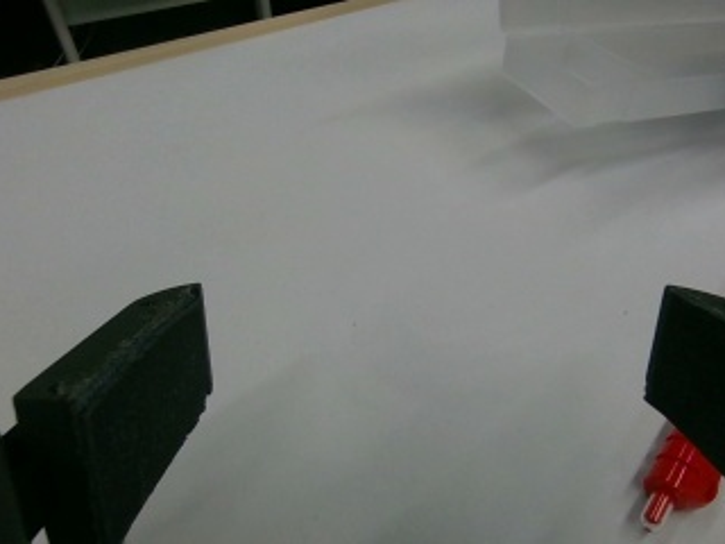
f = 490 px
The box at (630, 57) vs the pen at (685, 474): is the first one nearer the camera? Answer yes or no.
no
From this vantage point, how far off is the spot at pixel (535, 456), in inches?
approx. 6 inches
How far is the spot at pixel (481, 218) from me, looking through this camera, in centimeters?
approx. 23 centimeters
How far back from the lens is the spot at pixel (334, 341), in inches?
approx. 7 inches
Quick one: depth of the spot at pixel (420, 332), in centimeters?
approx. 18 centimeters
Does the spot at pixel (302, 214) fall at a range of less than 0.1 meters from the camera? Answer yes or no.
no
